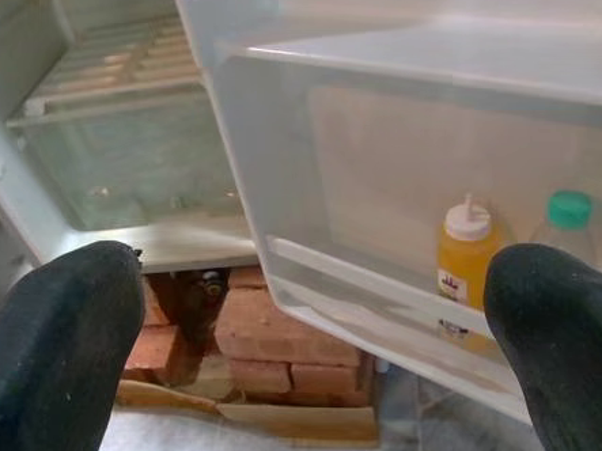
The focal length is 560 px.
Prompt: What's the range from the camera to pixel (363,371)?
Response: 811 millimeters.

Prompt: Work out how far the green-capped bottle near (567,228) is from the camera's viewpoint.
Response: 421 millimeters.

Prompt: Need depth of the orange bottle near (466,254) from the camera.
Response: 480 millimeters.

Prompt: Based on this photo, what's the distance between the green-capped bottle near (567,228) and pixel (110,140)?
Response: 624 millimeters.

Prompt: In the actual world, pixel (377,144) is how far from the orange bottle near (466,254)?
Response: 122 millimeters.

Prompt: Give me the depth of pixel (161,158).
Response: 825 millimeters.

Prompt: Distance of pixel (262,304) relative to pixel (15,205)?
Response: 390 millimeters.

